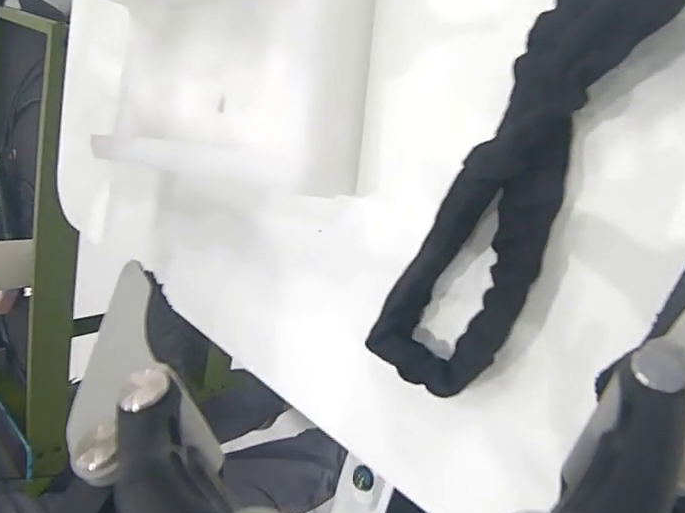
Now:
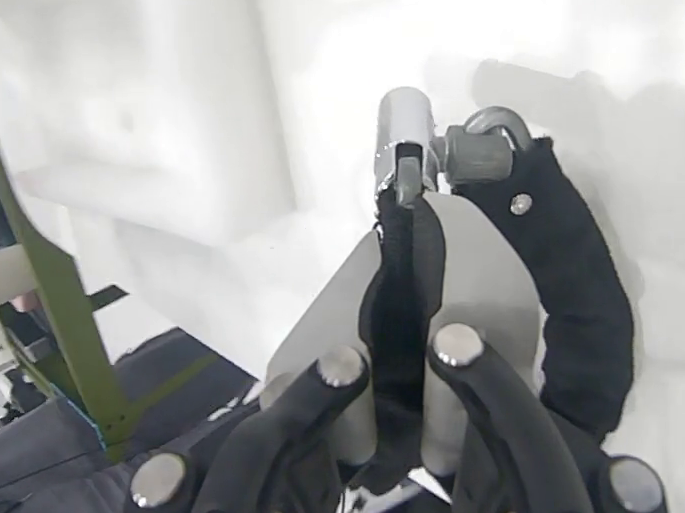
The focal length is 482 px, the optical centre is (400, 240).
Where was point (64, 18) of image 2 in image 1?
[194, 15]
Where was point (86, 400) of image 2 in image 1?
[29, 418]
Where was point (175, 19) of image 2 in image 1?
[318, 7]
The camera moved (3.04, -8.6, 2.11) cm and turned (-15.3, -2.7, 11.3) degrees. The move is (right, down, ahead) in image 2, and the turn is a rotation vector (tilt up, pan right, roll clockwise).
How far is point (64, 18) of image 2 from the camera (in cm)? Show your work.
In image 1: (194, 15)
Lens distortion: too large to triangulate
Estimated depth ≈ 28.5 cm
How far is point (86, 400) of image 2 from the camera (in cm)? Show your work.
In image 1: (29, 418)
Lens distortion: too large to triangulate
Estimated depth ≈ 73.7 cm
